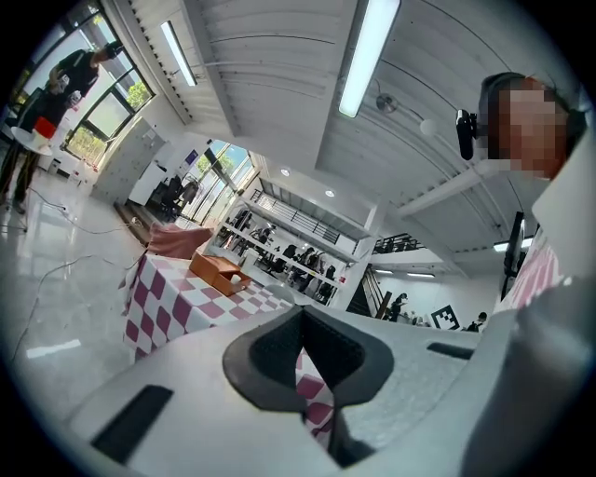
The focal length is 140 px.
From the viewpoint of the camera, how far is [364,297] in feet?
16.55

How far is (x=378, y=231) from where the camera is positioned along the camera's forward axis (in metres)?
2.36

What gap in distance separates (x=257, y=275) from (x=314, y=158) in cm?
213.5

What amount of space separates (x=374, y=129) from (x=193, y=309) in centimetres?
234.0

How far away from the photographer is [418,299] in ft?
12.97

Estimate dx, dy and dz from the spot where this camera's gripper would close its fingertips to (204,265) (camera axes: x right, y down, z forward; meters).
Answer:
(-0.409, 0.065, 0.415)

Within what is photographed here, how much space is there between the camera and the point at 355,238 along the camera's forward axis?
235.4cm

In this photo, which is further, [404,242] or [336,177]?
[404,242]

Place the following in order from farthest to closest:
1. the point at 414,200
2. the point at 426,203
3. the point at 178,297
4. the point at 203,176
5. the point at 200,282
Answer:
1. the point at 203,176
2. the point at 414,200
3. the point at 426,203
4. the point at 200,282
5. the point at 178,297

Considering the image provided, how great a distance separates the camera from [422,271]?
13.823 feet

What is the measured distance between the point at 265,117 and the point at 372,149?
190.3cm

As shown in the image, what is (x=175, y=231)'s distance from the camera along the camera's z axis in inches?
52.71

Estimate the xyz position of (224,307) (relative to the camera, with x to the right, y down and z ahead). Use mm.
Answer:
(-254, 242, 419)

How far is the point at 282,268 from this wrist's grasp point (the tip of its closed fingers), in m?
3.68

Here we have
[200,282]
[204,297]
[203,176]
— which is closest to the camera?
[204,297]

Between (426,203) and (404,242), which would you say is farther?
(404,242)

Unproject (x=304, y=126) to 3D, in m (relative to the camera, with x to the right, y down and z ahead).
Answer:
(0.079, -1.795, 1.926)

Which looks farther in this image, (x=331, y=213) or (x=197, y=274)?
(x=331, y=213)

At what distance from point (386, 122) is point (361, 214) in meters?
6.48

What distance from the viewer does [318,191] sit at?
7.93 metres

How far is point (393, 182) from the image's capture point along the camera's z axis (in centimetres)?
205.2

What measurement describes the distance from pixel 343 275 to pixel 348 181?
176.5 centimetres

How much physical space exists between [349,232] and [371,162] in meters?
1.20

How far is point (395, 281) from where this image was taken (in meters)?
5.46

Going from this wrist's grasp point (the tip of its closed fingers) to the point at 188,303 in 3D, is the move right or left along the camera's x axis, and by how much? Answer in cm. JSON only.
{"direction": "left", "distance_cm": 32.7}

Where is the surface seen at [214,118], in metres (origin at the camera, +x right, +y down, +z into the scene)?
(-2.023, -2.843, 2.467)

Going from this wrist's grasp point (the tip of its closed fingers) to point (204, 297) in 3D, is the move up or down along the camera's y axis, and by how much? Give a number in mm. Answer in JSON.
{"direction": "down", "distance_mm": 150}
